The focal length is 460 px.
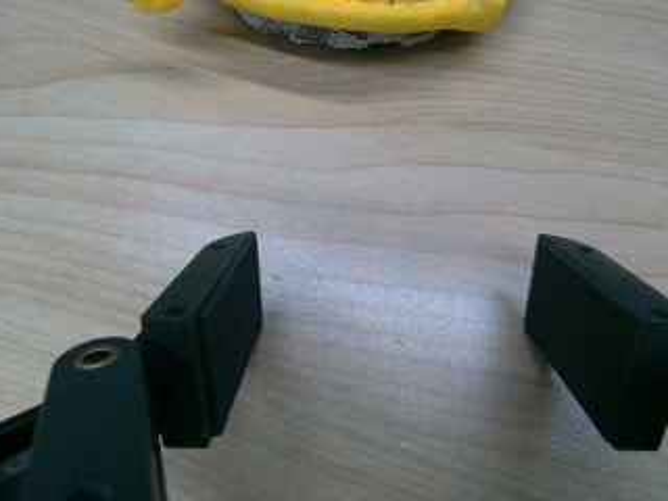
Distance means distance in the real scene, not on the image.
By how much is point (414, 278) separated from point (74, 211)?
9.4 cm

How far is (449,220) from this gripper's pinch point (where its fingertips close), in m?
0.024

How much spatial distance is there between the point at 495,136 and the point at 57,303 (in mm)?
127

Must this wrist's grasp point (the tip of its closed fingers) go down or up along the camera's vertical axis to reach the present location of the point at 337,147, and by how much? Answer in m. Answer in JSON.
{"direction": "up", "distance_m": 0.037}

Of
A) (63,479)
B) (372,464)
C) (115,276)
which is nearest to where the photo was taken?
(63,479)

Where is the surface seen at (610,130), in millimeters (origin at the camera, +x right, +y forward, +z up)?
(85, 133, 37)

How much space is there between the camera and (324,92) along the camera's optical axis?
0.143 metres

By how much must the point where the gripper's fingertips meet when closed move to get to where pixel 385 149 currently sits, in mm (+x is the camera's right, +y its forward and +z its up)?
(0, 21, 36)

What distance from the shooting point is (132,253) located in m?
0.121

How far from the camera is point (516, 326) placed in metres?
0.108

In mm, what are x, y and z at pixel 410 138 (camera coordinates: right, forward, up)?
(23, 134, 33)

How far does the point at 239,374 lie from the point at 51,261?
72 millimetres

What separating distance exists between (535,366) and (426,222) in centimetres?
4.5

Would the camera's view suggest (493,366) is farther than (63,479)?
Yes

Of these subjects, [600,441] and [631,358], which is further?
[600,441]

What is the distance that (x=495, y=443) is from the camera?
9.6 centimetres

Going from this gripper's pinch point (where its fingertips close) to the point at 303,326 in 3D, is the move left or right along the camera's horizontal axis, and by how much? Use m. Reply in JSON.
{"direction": "left", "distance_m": 0.022}

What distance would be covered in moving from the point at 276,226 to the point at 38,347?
63 millimetres

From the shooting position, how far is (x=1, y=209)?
129 mm

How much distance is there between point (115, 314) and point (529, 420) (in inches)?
3.94

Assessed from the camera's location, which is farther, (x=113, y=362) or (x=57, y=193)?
(x=57, y=193)

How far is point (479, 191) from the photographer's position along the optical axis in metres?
0.125

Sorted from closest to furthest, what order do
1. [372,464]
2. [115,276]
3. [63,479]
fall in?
[63,479] < [372,464] < [115,276]

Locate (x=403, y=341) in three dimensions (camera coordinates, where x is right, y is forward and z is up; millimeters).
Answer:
(17, 107, -22)

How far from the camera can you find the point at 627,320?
0.209 ft

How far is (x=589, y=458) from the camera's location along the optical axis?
94 millimetres

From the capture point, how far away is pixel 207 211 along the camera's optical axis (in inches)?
4.94
